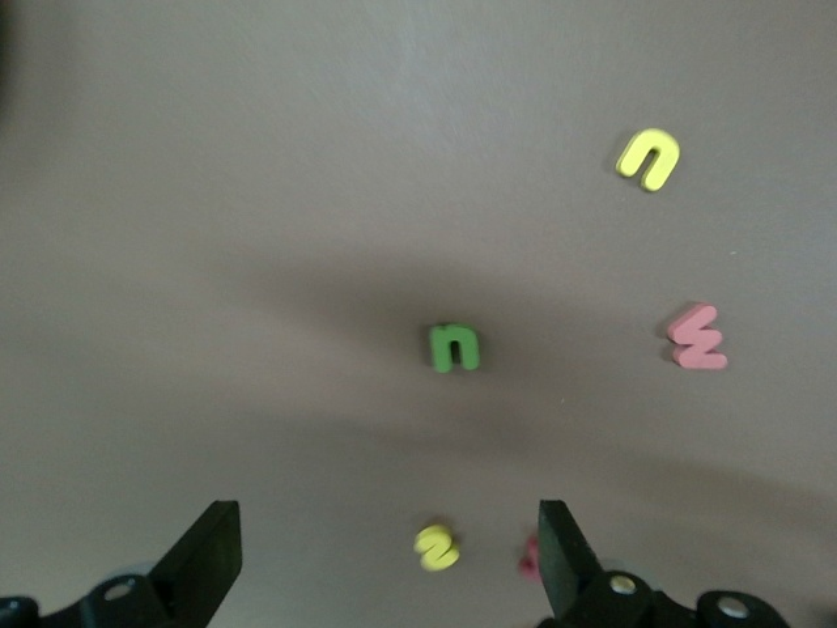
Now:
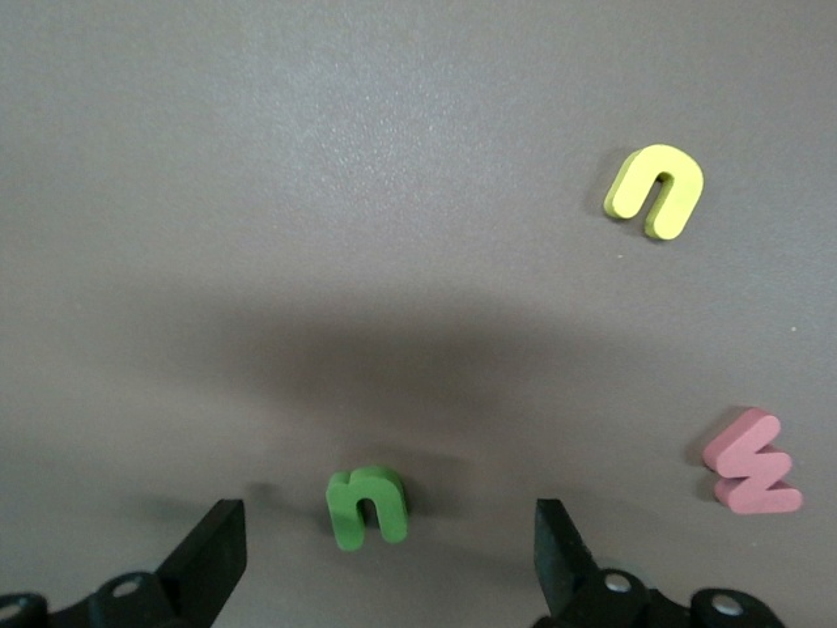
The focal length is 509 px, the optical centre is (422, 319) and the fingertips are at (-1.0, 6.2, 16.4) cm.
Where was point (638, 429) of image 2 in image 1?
[627, 312]
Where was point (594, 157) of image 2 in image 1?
[612, 135]
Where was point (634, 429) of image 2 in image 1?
[624, 312]
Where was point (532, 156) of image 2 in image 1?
[573, 133]
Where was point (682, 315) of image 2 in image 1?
[660, 240]
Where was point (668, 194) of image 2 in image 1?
[656, 161]
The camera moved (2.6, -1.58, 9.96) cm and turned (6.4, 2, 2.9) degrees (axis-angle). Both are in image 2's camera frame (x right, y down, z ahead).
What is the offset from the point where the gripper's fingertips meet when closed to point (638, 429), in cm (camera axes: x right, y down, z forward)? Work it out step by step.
Same point in image 1: (627, 312)
Lens distortion: small
Corrected for the turn = (627, 312) rotated by (-6.4, -2, -2.9) degrees = (608, 359)
Parallax in y = 359 - 429 = -70 px
Pixels from centre = 359 - 319 = 40 px
Depth = (focal length * move down - pixels from centre * move ahead) / parallax = (509 * (-1.58) - 40 * 9.96) / (-70) = (-804.22 - 398.4) / (-70) = -1202.62 / (-70) = 17.2 cm
Right of the camera = (x - centre x) * depth / focal length = (638 - 422) * 17.2 / 509 = 7.3 cm
Down from the camera = (y - centre y) * depth / focal length = (429 - 319) * 17.2 / 509 = 3.7 cm
Offset = (right, down, depth) - fingertips = (7.3, 3.7, 17.2) - (-1.0, 6.2, 16.4) = (8.3, -2.5, 0.8) cm
Between the fingers? no
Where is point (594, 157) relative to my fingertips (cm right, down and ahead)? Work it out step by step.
Same point in image 1: (612, 135)
Lens distortion: small
Corrected for the turn = (612, 135) rotated by (-6.4, -2, -2.9) degrees = (578, 190)
Parallax in y = 190 - 157 = 33 px
Pixels from centre = 190 - 319 = -129 px
Depth = (focal length * move down - pixels from centre * move ahead) / parallax = (509 * (-1.58) - (-129) * 9.96) / 33 = (-804.22 - (-1284.84)) / 33 = 480.62 / 33 = 14.6 cm
Right of the camera = (x - centre x) * depth / focal length = (594 - 422) * 14.6 / 509 = 4.9 cm
Down from the camera = (y - centre y) * depth / focal length = (157 - 319) * 14.6 / 509 = -4.6 cm
Offset = (right, down, depth) - fingertips = (4.9, -4.6, 14.6) - (-1.0, 6.2, 16.4) = (5.9, -10.8, -1.8) cm
Between the fingers? no
